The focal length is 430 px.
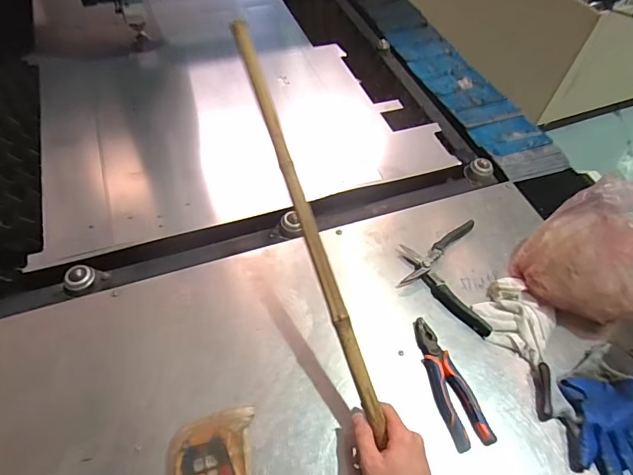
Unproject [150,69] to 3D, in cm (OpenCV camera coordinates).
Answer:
(-42.3, -42.9, 110.4)

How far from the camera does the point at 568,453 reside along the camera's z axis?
23.40 inches

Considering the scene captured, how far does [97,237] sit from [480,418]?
670 millimetres

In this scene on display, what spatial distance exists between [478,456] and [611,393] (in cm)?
20.8

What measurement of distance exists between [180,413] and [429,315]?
0.406m

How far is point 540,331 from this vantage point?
671 millimetres

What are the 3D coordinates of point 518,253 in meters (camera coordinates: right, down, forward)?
(0.352, 0.028, 0.756)

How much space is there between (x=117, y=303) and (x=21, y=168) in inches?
14.24

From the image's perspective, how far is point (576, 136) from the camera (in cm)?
203.7

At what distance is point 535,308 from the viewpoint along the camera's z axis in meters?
0.692

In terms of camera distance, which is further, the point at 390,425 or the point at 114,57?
the point at 114,57

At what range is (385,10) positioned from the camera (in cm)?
121.1

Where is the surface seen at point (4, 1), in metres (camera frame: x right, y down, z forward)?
(-0.740, -0.561, 1.024)

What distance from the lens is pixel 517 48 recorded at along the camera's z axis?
1.920 m

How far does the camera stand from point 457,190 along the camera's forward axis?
881mm

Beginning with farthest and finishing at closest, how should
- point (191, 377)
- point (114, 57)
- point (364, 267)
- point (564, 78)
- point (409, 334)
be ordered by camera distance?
point (564, 78), point (114, 57), point (364, 267), point (409, 334), point (191, 377)

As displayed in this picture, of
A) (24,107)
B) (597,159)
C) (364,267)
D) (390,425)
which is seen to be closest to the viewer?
(390,425)

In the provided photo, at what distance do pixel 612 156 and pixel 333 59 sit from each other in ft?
5.214

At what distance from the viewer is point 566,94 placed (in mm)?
1853

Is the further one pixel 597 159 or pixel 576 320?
pixel 597 159

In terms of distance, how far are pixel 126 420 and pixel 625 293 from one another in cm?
73.8

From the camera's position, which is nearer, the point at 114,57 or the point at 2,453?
the point at 2,453

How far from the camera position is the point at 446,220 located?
0.816 metres
